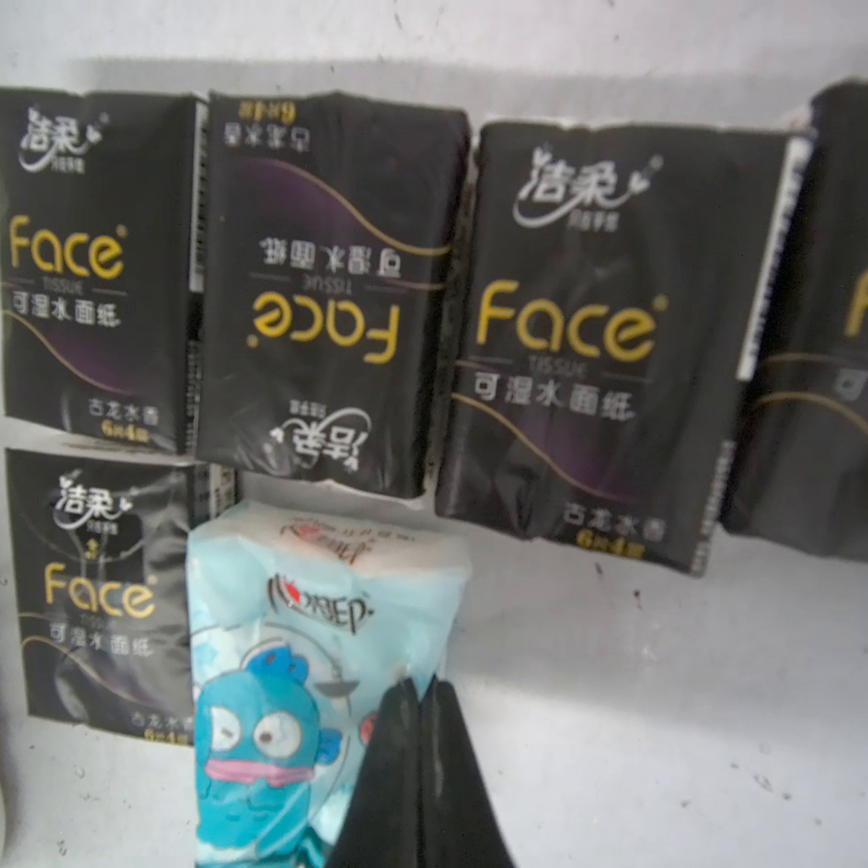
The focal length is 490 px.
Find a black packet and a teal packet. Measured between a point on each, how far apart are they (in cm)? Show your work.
Black packet: pixel (628, 233), depth ≈ 7.2 cm
Teal packet: pixel (324, 601), depth ≈ 9.0 cm
Gap in the image plane ≈ 7.4 cm
Depth gap = 9.0 - 7.2 = 1.8 cm
Straight-line distance = √(gap in the image plane² + depth gap²) = √(7.4² + 1.8²) = 7.6 cm
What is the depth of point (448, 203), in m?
0.08
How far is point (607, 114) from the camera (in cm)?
9.0
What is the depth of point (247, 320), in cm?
8.7
